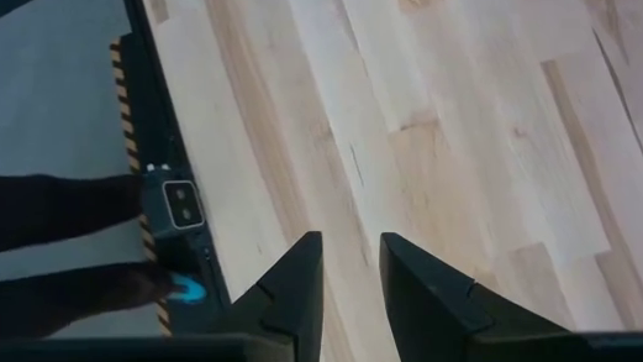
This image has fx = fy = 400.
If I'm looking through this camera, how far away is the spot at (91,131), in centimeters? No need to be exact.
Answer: 138 centimeters.
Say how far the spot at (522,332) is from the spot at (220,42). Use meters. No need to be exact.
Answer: 0.38 meters.
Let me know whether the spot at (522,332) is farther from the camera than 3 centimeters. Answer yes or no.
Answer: Yes.
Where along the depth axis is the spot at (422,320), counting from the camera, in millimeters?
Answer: 78 millimeters.
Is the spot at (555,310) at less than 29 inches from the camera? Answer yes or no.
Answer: Yes.
